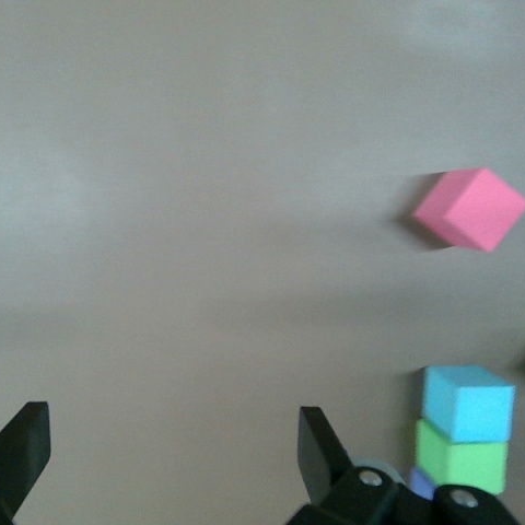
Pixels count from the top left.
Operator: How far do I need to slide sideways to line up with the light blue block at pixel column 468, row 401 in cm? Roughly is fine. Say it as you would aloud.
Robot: right: twenty-eight centimetres
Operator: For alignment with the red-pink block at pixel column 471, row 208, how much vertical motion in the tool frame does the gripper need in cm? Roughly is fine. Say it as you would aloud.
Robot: up: ten centimetres
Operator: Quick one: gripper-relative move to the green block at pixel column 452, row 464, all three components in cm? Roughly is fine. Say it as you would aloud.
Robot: right: twenty-seven centimetres / down: seventeen centimetres / forward: twenty-six centimetres
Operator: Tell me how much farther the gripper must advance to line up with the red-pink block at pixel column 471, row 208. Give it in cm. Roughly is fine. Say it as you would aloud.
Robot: twenty-five centimetres
